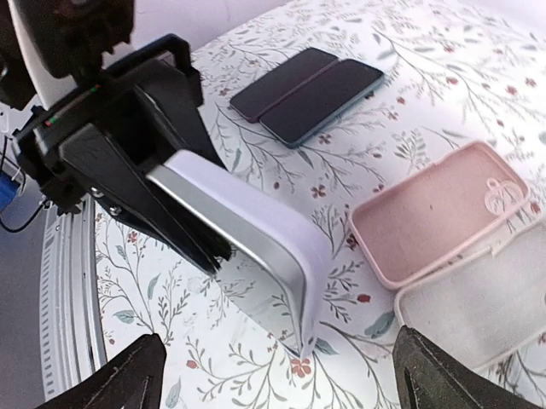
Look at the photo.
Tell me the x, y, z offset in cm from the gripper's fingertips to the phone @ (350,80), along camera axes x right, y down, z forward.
(8.6, -19.3, 21.4)
